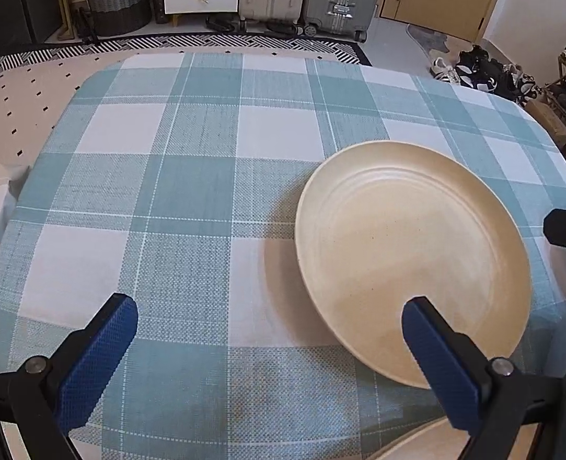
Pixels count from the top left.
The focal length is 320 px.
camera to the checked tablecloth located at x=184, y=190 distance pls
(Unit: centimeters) 27.7
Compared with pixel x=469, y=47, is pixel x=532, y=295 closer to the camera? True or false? true
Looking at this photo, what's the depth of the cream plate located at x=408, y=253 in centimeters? 26.8
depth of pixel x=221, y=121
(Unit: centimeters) 33.5
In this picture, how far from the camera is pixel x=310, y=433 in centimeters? 18.5
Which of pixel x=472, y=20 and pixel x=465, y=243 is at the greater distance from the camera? pixel x=472, y=20
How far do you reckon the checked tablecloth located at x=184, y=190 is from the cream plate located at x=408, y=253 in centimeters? 20.9
